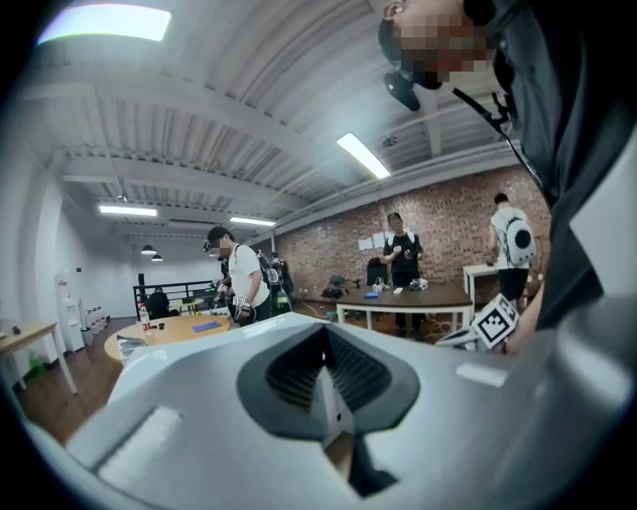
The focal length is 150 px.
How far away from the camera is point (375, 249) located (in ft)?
9.849

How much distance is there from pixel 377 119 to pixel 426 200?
5.493ft

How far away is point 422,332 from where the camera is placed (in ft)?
5.382

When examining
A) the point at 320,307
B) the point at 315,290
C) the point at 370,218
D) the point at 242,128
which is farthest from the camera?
the point at 315,290

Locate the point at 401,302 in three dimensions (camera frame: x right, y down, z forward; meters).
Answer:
(0.646, 0.377, 1.076)

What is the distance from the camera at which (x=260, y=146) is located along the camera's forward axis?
1837mm

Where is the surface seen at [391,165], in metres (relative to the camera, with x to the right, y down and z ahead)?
(1.481, -1.799, 2.626)

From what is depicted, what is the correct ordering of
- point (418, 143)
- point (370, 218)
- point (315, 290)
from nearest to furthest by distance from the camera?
point (418, 143) < point (370, 218) < point (315, 290)

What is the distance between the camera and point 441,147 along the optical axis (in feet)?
6.287

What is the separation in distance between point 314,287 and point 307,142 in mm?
3305

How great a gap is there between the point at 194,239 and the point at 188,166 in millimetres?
3012

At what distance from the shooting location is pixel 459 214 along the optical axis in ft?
6.641

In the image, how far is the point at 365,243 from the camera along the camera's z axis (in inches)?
123.64

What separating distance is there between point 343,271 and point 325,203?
64.22 inches

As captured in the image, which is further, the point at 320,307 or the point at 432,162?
the point at 320,307

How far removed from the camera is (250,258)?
1225 mm

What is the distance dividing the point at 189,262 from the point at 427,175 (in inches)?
252.05

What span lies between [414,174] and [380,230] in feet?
4.110

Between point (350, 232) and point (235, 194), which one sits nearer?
point (235, 194)

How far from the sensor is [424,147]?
2.002 metres

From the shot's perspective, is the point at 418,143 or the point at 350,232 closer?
the point at 418,143

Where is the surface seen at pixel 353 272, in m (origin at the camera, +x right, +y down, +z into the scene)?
(0.771, 0.394, 3.319)

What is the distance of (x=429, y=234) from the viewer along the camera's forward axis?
7.757ft
